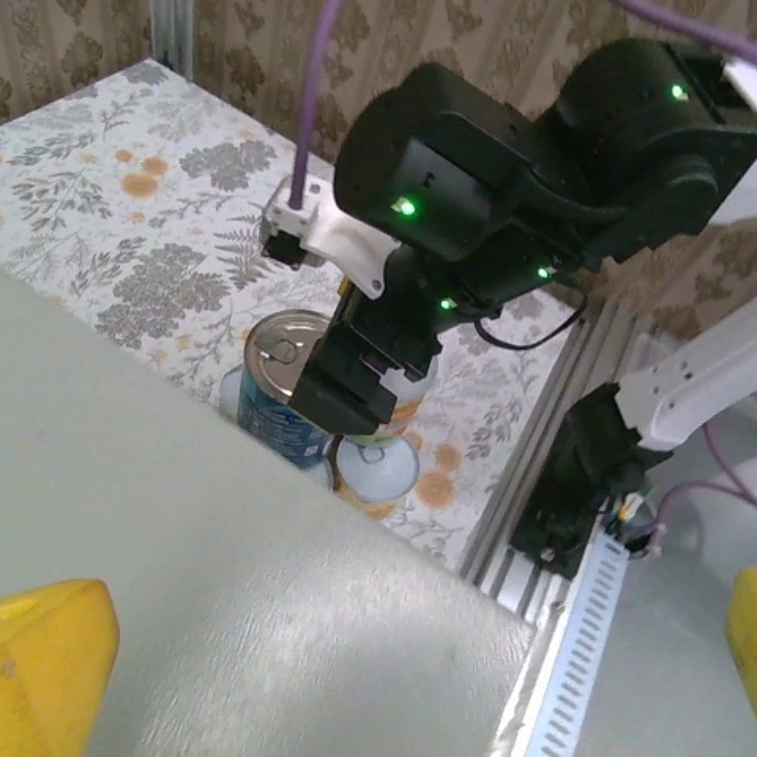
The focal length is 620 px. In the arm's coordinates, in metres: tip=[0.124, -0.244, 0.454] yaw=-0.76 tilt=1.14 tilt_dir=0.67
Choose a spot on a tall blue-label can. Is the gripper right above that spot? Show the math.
Tall blue-label can: at (279, 343)
Going straight down, the gripper lands at: (325, 709)
Gap right in the image ≈ -0.028 m
Gap up in the image ≈ 0.263 m
Image right, in the arm's axes = (cos(yaw), sin(yaw)) = (cos(-0.76), sin(-0.76)) = (0.725, -0.689)
Image up, in the arm's axes = (-sin(yaw), cos(yaw)) = (0.689, 0.725)
Move = gap right · image right + gap up · image up = -0.028 · (0.725, -0.689) + 0.263 · (0.689, 0.725) = (0.161, 0.210) m
Target = tip + move = (0.124, -0.244) + (0.161, 0.210) = (0.285, -0.034) m
Distance to move = √(0.161² + 0.210²) = 0.265 m
Lined up (within 0.02 m)? 0.265 ≥ 0.02, so no
